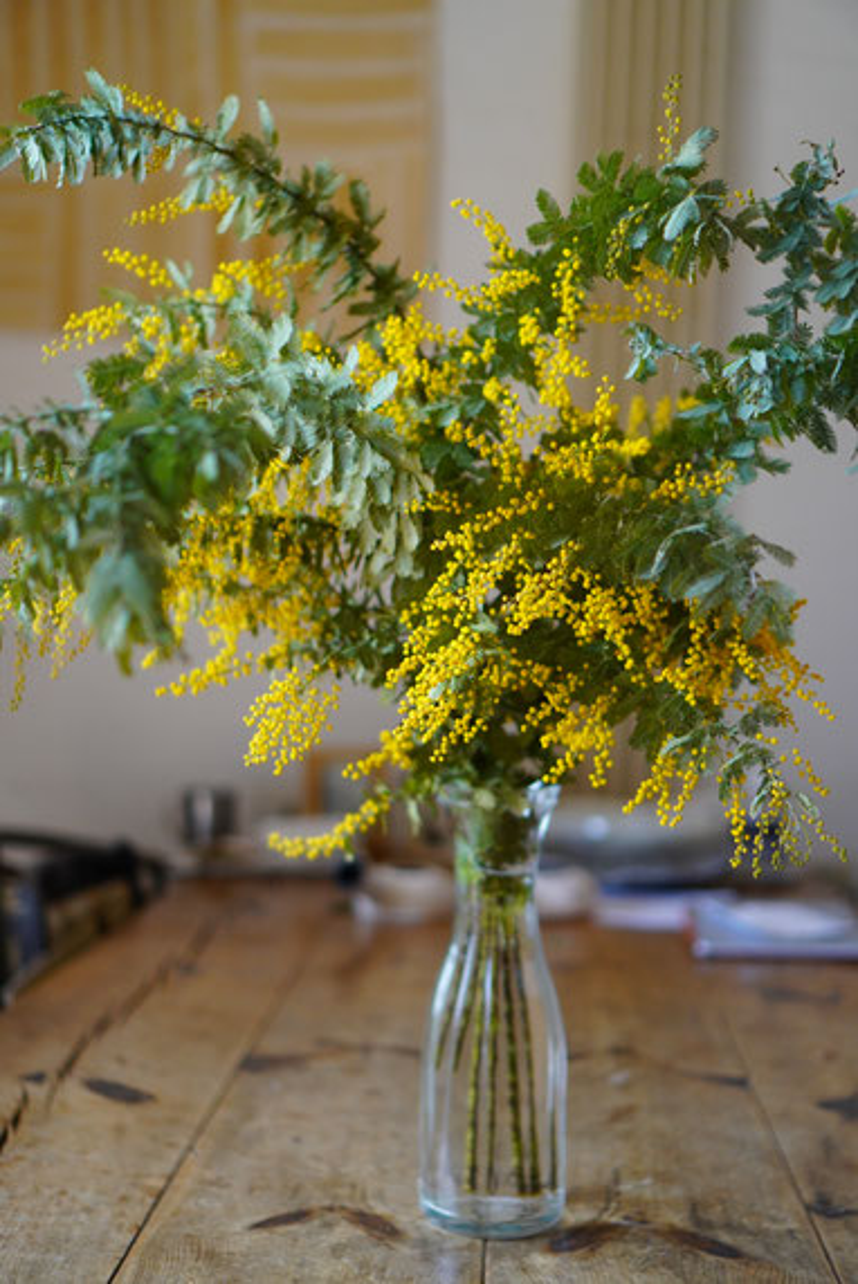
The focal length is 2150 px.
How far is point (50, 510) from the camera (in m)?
0.999
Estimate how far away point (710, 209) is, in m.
1.101
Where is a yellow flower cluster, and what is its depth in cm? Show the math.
Position in the image: (335, 833)
Opposite edges: (281, 854), (389, 806)
Span in the image = √((389 − 281)² + (854 − 806)²) = 118 px
True span ≈ 6.8 cm
Depth = focal length × true span / span in the image = 2150 × 6.8 / 118 = 123.9 cm
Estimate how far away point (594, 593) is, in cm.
112.2
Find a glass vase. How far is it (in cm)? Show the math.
Position in the image: (497, 1038)
Opposite edges: (493, 1235), (506, 800)
Span in the image = √((506 − 493)² + (1235 − 800)²) = 435 px
True span ≈ 25.0 cm
Depth = focal length × true span / span in the image = 2150 × 25.0 / 435 = 123.6 cm
